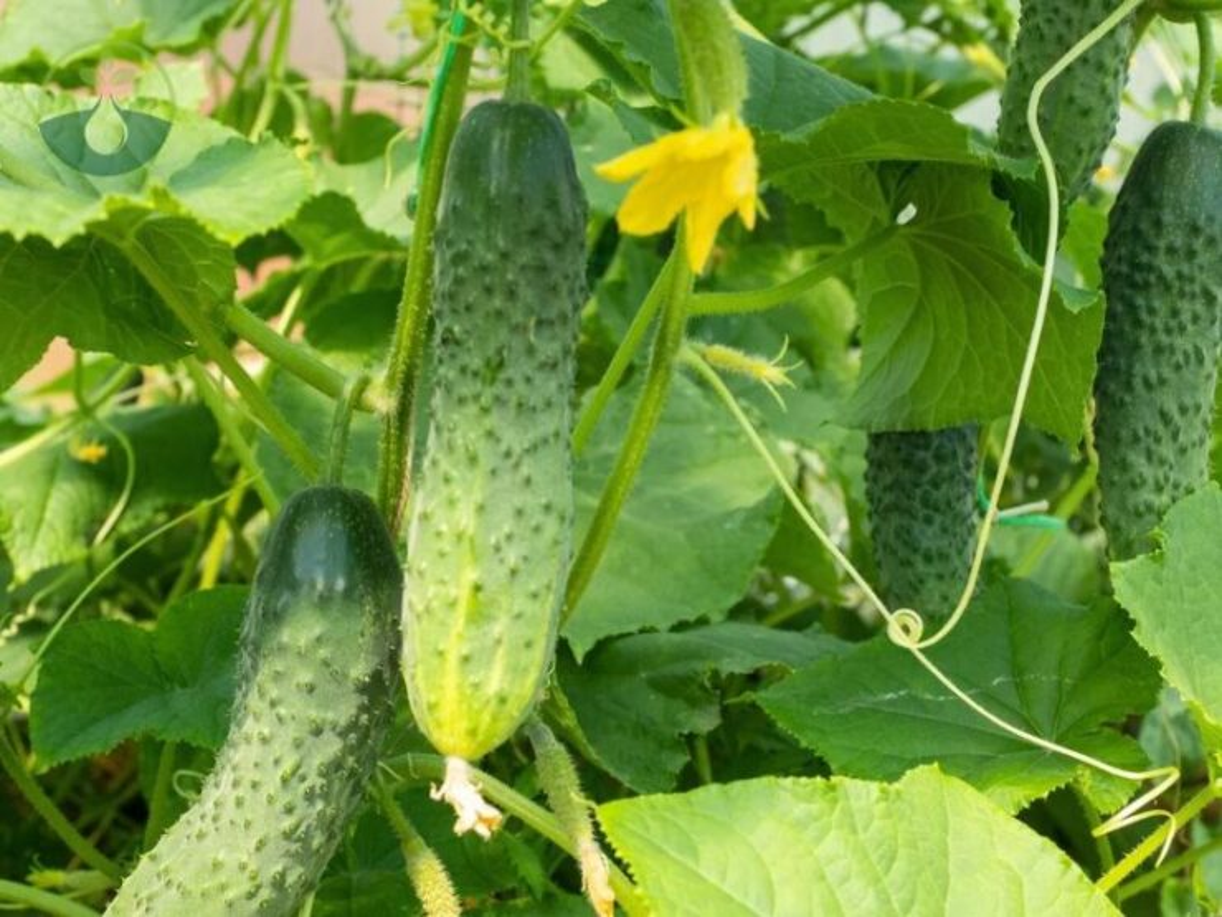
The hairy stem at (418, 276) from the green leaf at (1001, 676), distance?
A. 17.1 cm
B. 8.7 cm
A
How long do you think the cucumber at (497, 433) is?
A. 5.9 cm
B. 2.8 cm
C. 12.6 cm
C
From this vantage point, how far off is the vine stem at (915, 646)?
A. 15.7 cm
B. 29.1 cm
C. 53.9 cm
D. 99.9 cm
C
